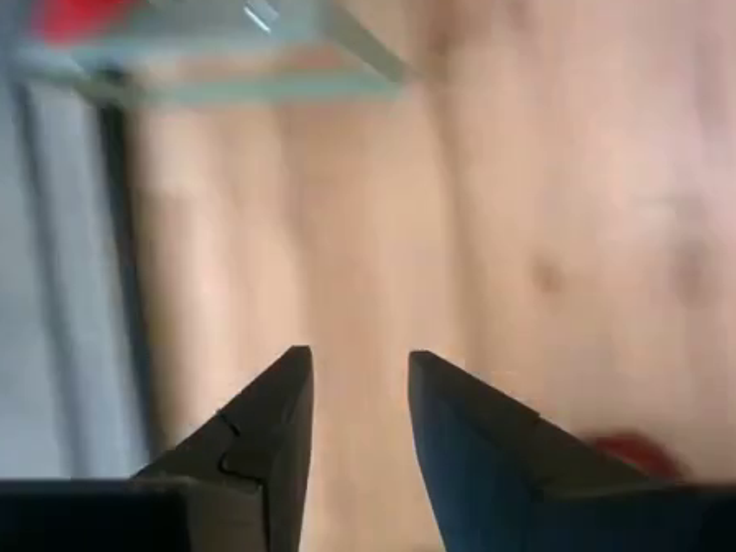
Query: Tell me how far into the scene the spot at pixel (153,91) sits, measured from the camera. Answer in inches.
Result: Estimated at 14.7 inches.
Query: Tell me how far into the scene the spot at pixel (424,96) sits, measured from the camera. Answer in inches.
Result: Estimated at 12.3 inches.
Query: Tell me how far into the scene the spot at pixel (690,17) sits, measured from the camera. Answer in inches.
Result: Estimated at 10.7 inches.
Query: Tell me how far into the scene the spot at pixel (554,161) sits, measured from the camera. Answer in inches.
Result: Estimated at 11.6 inches.
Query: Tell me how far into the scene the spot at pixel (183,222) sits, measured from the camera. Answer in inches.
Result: Estimated at 14.8 inches.
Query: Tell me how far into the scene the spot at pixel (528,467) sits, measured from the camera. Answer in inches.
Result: Estimated at 2.5 inches.
